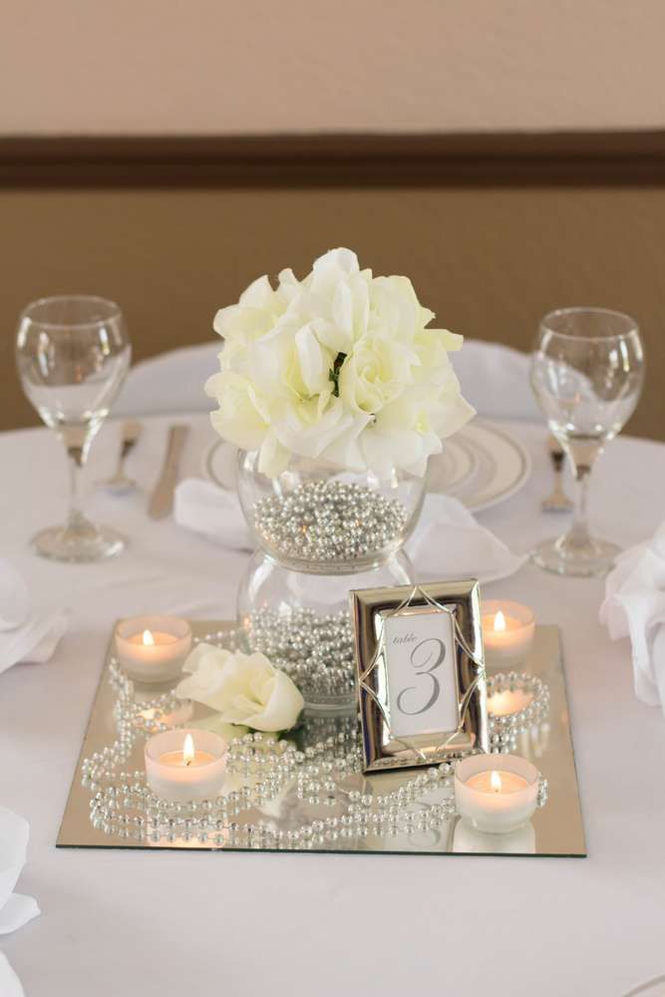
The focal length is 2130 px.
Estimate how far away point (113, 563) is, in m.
1.56
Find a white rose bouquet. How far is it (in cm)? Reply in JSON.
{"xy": [336, 371], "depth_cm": 126.2}
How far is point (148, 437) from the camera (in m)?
1.81
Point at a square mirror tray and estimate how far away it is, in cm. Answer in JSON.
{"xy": [328, 789], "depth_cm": 125.0}
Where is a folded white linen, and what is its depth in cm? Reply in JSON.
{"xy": [425, 549], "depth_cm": 152.9}
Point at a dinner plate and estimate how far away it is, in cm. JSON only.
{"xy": [449, 473], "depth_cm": 167.8}
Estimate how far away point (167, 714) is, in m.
1.33
